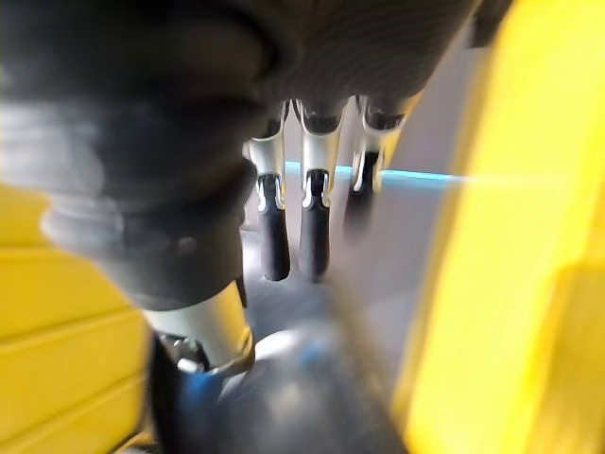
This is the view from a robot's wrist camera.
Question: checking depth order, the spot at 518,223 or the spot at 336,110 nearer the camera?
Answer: The spot at 336,110.

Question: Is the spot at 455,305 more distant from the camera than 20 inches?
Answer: Nope.

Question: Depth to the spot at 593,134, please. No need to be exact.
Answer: Around 7 inches.

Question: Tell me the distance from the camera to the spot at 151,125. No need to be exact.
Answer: Around 2 inches.

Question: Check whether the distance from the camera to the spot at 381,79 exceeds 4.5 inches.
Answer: Nope.

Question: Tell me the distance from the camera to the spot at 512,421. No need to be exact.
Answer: Around 8 inches.

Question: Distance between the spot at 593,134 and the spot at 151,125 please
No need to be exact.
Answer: Around 11 inches.

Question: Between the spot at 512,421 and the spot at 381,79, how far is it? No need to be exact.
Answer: Around 10 inches.

